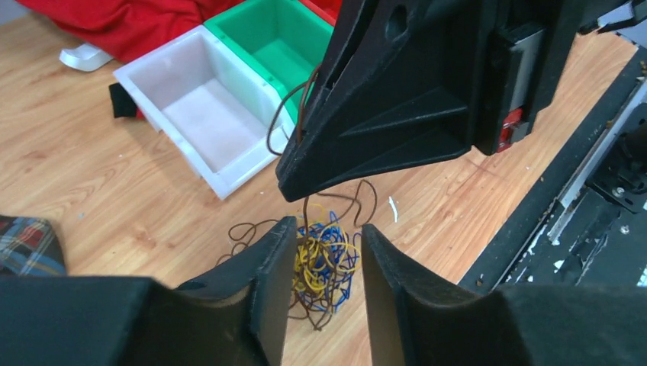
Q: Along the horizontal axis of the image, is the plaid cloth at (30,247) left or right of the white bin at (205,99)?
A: left
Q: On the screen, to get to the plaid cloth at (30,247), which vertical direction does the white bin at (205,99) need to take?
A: down
